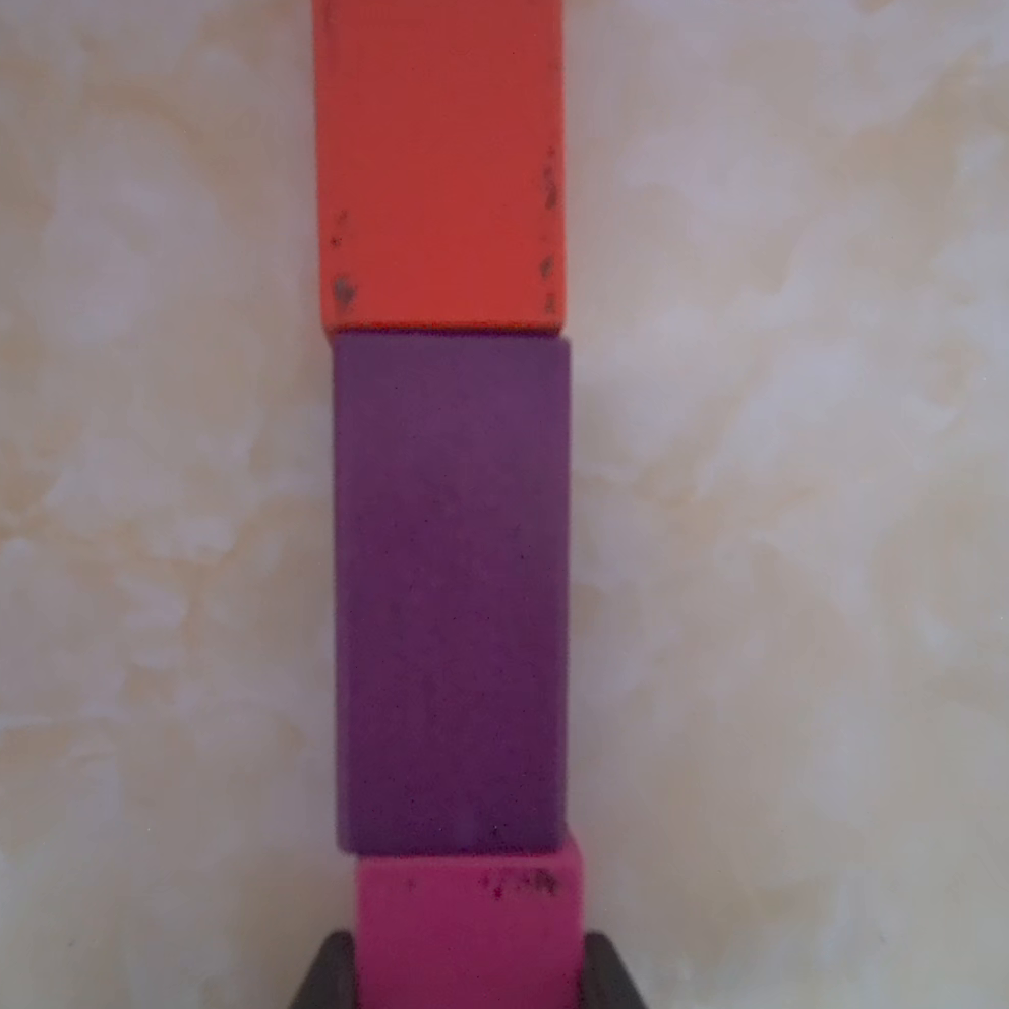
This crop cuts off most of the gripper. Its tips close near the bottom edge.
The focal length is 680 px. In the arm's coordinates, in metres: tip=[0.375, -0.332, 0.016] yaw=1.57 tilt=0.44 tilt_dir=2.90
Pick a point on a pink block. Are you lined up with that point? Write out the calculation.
Pink block: pixel (465, 926)
Where the gripper would land: (468, 967)
Gap right in the image ≈ -0.001 m
Gap up in the image ≈ 0.012 m
Image right, in the arm's axes = (cos(yaw), sin(yaw)) = (cos(1.57), sin(1.57)) = (0.001, 1.000)
Image up, in the arm's axes = (-sin(yaw), cos(yaw)) = (-1.000, 0.001)
Move = gap right * image right + gap up * image up = -0.001 * (0.001, 1.000) + 0.012 * (-1.000, 0.001) = (-0.012, -0.001) m
Goal = tip + move = (0.375, -0.332) + (-0.012, -0.001) = (0.363, -0.333) m
Length of the move = sqrt((-0.012)^2 + (-0.001)^2) = 0.012 m
Lined up (within 0.02 m)? 0.012 < 0.02, so yes
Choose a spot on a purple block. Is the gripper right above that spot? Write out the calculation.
Purple block: pixel (452, 409)
Where the gripper would land: (468, 967)
Gap right in the image ≈ -0.002 m
Gap up in the image ≈ 0.070 m
Image right, in the arm's axes = (cos(yaw), sin(yaw)) = (cos(1.57), sin(1.57)) = (0.001, 1.000)
Image up, in the arm's axes = (-sin(yaw), cos(yaw)) = (-1.000, 0.001)
Move = gap right * image right + gap up * image up = -0.002 * (0.001, 1.000) + 0.070 * (-1.000, 0.001) = (-0.070, -0.002) m
Goal = tip + move = (0.375, -0.332) + (-0.070, -0.002) = (0.305, -0.334) m
Length of the move = sqrt((-0.070)^2 + (-0.002)^2) = 0.070 m
Lined up (within 0.02 m)? 0.070 >= 0.02, so no
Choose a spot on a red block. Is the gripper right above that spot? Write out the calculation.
Red block: pixel (438, 53)
Where the gripper would land: (468, 967)
Gap right in the image ≈ -0.004 m
Gap up in the image ≈ 0.108 m
Image right, in the arm's axes = (cos(yaw), sin(yaw)) = (cos(1.57), sin(1.57)) = (0.001, 1.000)
Image up, in the arm's axes = (-sin(yaw), cos(yaw)) = (-1.000, 0.001)
Move = gap right * image right + gap up * image up = -0.004 * (0.001, 1.000) + 0.108 * (-1.000, 0.001) = (-0.108, -0.004) m
Goal = tip + move = (0.375, -0.332) + (-0.108, -0.004) = (0.267, -0.336) m
Length of the move = sqrt((-0.108)^2 + (-0.004)^2) = 0.108 m
Lined up (within 0.02 m)? 0.108 >= 0.02, so no
